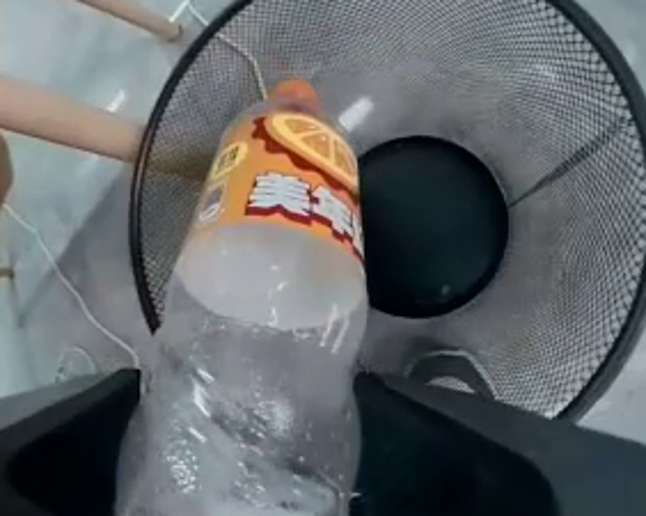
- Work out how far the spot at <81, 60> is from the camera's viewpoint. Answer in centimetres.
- 63.4 cm.
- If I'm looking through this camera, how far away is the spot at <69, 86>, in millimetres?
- 646 mm.
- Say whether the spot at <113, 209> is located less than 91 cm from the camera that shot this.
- Yes.
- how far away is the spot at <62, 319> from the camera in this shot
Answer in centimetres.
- 64.0 cm.
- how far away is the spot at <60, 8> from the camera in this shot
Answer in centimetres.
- 70.2 cm.
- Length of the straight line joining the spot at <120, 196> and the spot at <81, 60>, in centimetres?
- 43.3 cm.
